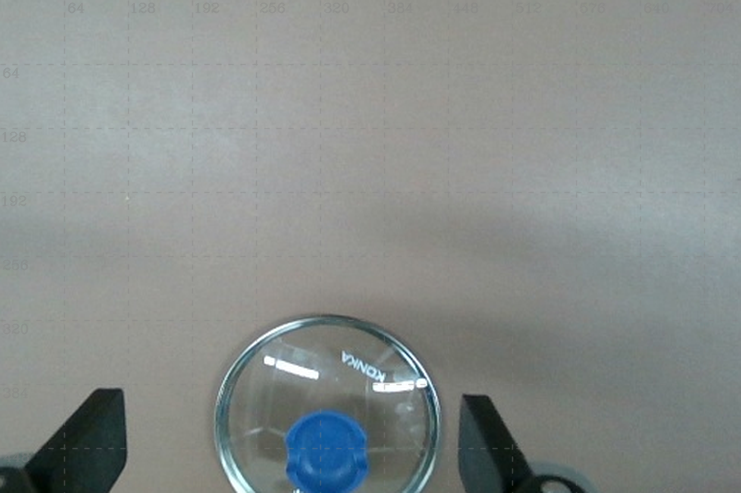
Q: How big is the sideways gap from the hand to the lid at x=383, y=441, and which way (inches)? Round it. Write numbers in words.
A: Right: two inches.
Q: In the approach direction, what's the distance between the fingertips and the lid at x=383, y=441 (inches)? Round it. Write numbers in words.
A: Ten inches.
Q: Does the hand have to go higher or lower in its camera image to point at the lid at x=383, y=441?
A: Down.
